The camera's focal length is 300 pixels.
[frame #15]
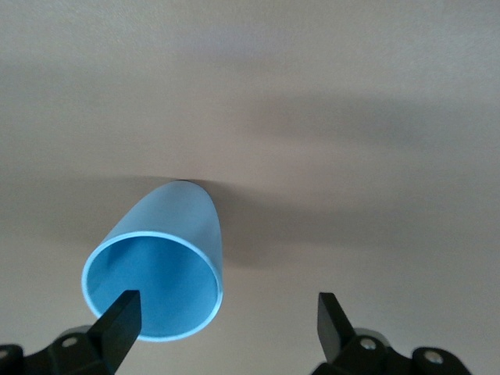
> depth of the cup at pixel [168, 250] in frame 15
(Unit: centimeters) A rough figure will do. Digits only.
25
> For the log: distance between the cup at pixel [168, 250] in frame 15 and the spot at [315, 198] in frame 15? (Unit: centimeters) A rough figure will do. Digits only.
13
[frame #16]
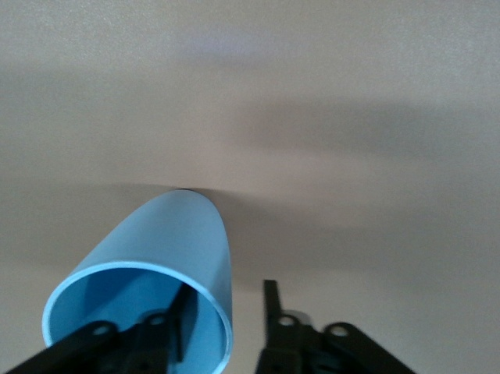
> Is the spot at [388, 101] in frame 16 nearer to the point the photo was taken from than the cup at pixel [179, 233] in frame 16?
no
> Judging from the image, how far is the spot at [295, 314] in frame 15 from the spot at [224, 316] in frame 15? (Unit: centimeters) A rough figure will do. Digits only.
7
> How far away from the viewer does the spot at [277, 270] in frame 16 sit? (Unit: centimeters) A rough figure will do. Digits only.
24
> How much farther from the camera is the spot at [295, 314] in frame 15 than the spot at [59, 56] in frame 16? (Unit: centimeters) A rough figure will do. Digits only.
13
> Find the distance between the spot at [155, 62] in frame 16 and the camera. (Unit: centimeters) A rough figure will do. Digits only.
18
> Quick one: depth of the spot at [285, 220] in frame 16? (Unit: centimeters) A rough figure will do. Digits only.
22
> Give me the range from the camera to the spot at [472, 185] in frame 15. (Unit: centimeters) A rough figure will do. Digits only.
26
